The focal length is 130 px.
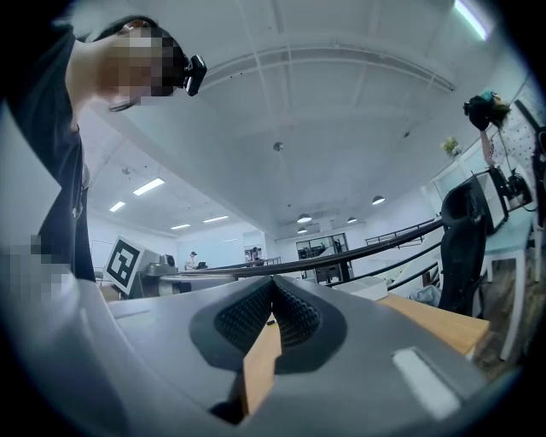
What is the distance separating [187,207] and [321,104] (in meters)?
5.610

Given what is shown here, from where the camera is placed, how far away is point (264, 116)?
226.0 centimetres

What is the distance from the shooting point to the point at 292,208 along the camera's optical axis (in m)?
5.995

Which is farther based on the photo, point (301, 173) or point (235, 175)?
point (301, 173)

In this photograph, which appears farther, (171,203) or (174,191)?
(171,203)

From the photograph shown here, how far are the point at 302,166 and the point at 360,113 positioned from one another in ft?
7.011

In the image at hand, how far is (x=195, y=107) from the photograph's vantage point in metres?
1.483

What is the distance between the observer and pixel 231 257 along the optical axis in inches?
206.27

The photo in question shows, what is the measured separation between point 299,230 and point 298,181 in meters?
3.257

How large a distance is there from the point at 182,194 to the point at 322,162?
4.795m

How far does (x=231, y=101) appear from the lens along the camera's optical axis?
6.107ft

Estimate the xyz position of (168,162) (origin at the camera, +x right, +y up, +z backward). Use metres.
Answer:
(-1.242, 0.597, -1.227)

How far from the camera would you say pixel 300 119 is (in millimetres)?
2413

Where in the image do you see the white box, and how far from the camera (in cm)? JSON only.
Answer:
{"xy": [363, 288], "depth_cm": 51.7}

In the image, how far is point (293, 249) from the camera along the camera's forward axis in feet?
23.429

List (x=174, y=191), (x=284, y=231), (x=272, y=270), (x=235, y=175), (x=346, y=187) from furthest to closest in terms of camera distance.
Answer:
1. (x=284, y=231)
2. (x=346, y=187)
3. (x=174, y=191)
4. (x=235, y=175)
5. (x=272, y=270)

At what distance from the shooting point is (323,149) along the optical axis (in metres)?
3.244

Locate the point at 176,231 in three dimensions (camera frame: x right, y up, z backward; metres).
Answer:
(-5.006, -0.966, -5.716)
